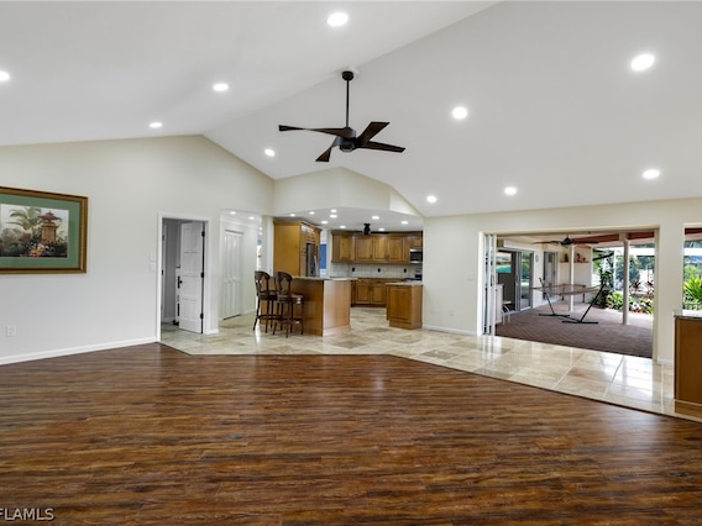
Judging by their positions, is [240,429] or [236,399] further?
[236,399]

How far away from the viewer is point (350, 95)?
14.2ft

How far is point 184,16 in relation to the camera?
2.31 meters

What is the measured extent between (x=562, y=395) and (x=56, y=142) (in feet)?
22.2

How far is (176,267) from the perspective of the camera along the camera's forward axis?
750 centimetres

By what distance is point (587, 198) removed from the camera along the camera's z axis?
518 centimetres

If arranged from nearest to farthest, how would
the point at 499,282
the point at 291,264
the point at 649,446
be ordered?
the point at 649,446 → the point at 291,264 → the point at 499,282

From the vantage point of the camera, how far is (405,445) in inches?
99.9

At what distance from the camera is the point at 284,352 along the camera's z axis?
520 cm

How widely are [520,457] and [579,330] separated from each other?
618cm

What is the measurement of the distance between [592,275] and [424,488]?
14.5 meters

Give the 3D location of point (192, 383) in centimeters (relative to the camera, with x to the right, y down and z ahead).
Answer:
(-171, 130, 385)

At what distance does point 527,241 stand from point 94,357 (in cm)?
1022

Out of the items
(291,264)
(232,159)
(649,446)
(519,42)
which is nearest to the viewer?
(649,446)

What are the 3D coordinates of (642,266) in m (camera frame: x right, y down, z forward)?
(9.53, 0.10, 11.15)

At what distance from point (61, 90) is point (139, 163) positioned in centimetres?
251

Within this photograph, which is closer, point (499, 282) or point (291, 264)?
point (291, 264)

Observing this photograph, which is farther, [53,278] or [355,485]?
[53,278]

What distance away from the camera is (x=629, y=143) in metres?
3.93

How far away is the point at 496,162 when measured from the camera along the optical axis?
16.2 ft

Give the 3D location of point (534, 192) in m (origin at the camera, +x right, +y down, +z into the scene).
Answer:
(2.87, -1.11, 5.38)

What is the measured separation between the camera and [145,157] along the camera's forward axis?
18.0 feet

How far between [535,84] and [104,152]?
5.62 meters
